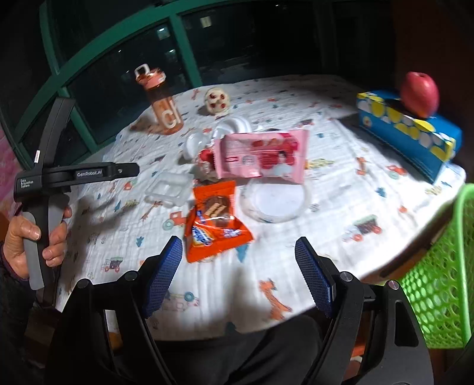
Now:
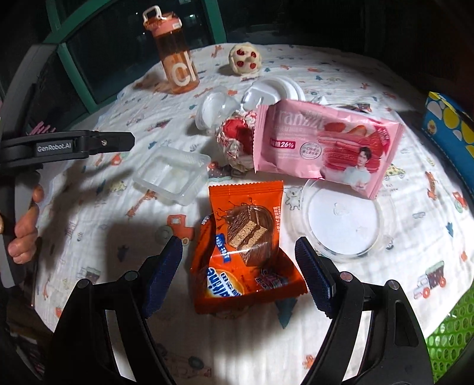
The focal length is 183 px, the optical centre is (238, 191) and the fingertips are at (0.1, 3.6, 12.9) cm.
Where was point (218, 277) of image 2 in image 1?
[199, 230]
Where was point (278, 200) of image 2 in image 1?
[232, 191]
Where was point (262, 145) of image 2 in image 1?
[220, 162]
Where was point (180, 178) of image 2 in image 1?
[176, 191]
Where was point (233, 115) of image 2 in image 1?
[205, 147]
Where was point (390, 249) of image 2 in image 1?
[315, 211]
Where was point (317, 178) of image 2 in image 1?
[258, 176]
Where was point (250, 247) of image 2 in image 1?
[217, 215]
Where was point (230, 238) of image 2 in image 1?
[205, 211]
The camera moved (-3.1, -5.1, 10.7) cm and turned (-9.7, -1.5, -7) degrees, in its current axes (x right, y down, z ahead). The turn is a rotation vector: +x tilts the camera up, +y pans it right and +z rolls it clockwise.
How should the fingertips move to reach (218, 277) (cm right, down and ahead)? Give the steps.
Match in image 1: (199, 230)
Lens distortion: small
Without the rotation = (199, 230) rotated by (9.7, 1.5, 7) degrees = (202, 194)
Shift in y = 194 − 277 = -83 px
Pixels from centre = 194 − 191 = 3 px
Depth = (focal length × move down − pixels from centre × move ahead) / shift = (183 × (-5.1) − 3 × 10.7) / (-83) = (-933.3 − 32.1) / (-83) = -965.4 / (-83) = 11.6 cm
Right of the camera ≈ -1.4 cm
Down from the camera ≈ 6.0 cm
From the fingertips = (right, down, depth) − fingertips = (-1.4, 6.0, 11.6) − (0.1, 3.6, 12.9) = (-1.5, 2.4, -1.3) cm
Would closing now pinch that exact spot? no
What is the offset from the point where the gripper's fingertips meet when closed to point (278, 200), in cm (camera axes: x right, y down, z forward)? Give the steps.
Match in image 1: (232, 191)
Lens distortion: small
Without the rotation = (232, 191) rotated by (9.7, 1.5, 7) degrees = (239, 159)
Shift in y = 159 − 200 = -41 px
Pixels from centre = 159 − 191 = -32 px
Depth = (focal length × move down − pixels from centre × move ahead) / shift = (183 × (-5.1) − (-32) × 10.7) / (-41) = (-933.3 − (-342.4)) / (-41) = -590.9 / (-41) = 14.4 cm
Right of the camera = (x − centre x) × depth / focal length = (278 − 238) × 14.4 / 183 = 3.1 cm
Down from the camera = (y − centre y) × depth / focal length = (200 − 191) × 14.4 / 183 = 0.7 cm
From the fingertips = (right, down, depth) − fingertips = (3.1, 0.7, 14.4) − (0.1, 3.6, 12.9) = (3.0, -2.9, 1.5) cm
Would closing now pinch that exact spot? no
